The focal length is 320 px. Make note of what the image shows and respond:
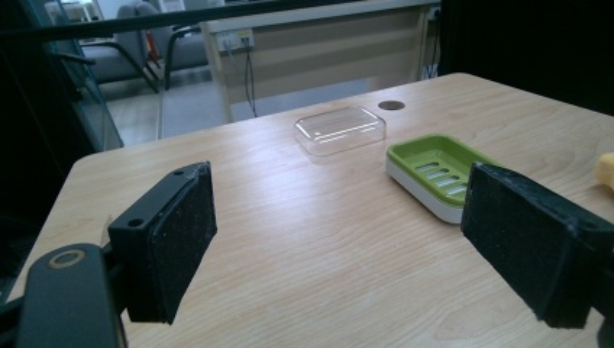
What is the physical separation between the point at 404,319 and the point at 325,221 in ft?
0.43

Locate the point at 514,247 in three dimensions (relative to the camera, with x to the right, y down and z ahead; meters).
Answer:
(0.051, 0.018, 0.077)

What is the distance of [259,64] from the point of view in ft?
4.96

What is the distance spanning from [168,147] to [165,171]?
84 millimetres

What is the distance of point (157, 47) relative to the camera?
102.51 inches

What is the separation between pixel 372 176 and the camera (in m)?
0.40

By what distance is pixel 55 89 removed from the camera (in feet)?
3.60

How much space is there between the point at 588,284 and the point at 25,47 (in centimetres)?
142.6

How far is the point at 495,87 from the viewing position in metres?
0.63

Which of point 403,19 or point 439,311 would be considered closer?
point 439,311

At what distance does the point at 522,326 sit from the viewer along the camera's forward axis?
0.747ft

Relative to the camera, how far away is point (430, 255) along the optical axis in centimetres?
28.9

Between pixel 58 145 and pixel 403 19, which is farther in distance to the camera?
pixel 403 19

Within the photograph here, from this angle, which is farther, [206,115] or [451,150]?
[206,115]

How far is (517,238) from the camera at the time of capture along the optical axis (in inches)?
2.98

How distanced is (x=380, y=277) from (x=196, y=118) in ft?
6.89

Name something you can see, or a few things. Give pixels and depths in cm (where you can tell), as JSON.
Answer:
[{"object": "clear rectangular plastic lid", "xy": [341, 131]}, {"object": "green dish", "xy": [436, 170], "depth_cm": 37.5}]

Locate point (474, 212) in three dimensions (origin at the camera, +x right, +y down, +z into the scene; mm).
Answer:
(50, 11, 93)
